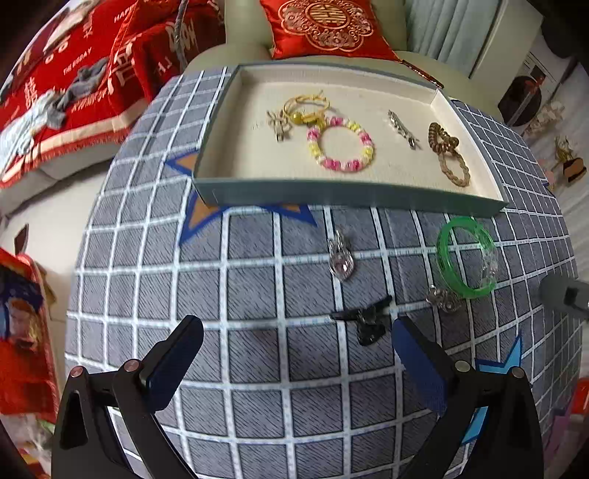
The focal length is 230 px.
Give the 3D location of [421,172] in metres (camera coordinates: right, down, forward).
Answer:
(0.122, -0.078, 0.191)

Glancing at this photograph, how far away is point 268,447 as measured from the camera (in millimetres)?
111

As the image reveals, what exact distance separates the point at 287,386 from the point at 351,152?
0.198 m

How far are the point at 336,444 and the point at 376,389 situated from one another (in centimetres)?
4.9

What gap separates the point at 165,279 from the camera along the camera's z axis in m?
0.150

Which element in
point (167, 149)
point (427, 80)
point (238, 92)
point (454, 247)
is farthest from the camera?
point (427, 80)

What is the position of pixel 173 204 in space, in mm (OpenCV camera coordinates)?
(-107, -41, 173)

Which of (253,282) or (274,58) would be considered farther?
(274,58)

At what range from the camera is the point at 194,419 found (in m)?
0.115

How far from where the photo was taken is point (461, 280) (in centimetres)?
15.7

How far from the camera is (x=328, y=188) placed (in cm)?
15.0

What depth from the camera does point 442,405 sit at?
0.052 metres

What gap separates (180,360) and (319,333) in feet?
0.294

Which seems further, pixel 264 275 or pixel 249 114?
pixel 249 114

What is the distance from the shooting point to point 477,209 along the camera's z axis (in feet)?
0.549

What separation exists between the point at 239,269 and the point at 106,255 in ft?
0.445

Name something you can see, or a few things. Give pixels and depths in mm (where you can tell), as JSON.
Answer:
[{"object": "worktop", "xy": [258, 287], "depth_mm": 151}, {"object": "silver bar clip", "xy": [403, 129], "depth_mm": 209}, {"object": "pink-and-yellow bead bracelet", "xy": [344, 144]}, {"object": "clear pinkish pendant", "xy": [342, 258]}, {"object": "shallow grey-walled tray", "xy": [217, 133], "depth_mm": 176}, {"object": "small silver clip", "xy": [279, 125], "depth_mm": 198}]

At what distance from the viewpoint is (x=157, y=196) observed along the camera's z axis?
0.176 metres
